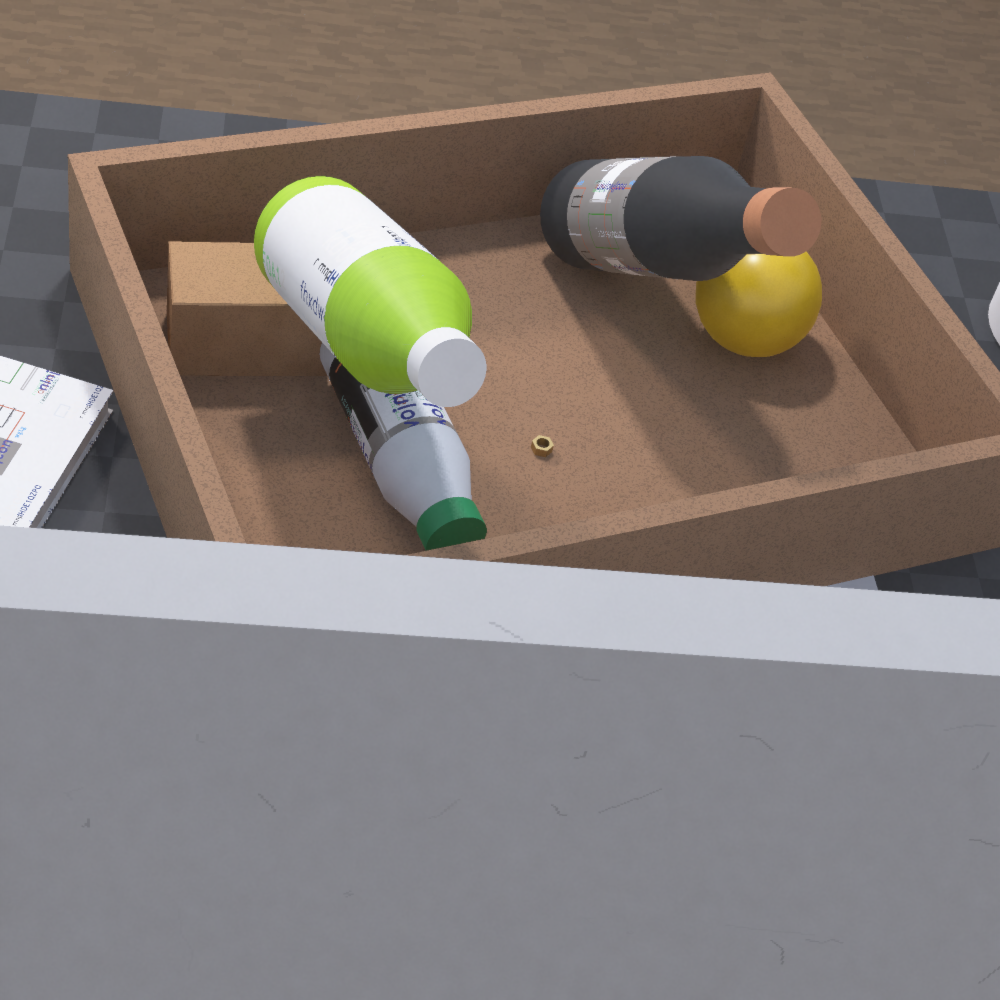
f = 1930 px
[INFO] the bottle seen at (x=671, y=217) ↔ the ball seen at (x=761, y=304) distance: 103 mm
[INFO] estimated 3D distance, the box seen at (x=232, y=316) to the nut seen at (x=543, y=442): 166 mm
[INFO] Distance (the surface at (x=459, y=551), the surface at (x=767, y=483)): 151 mm
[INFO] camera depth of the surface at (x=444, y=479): 888 mm
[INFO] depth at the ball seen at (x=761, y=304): 988 mm
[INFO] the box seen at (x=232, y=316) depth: 937 mm
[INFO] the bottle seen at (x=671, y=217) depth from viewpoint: 907 mm
